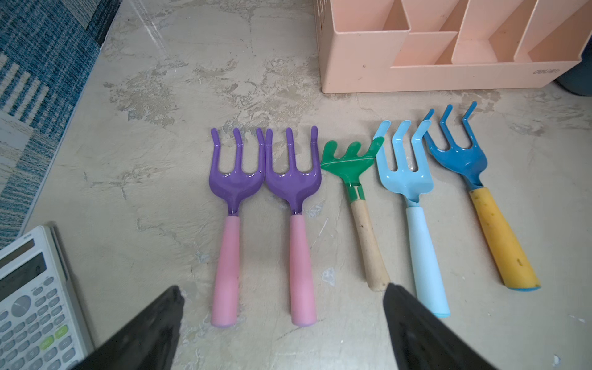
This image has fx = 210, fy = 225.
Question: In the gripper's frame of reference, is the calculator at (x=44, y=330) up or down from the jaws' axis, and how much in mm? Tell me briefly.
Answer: 131 millimetres down relative to the gripper axis.

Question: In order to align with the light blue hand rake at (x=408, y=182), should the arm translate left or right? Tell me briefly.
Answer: Hmm, right.

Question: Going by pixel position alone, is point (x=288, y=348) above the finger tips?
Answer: No.

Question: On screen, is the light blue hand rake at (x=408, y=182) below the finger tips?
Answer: No.

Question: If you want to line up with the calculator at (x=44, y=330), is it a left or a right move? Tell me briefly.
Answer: Looks like left.

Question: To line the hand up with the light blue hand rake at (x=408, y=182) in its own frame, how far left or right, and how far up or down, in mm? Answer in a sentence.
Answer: You'd move 152 millimetres right and 33 millimetres down.

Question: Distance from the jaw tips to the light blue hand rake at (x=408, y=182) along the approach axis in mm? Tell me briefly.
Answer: Roughly 169 millimetres.

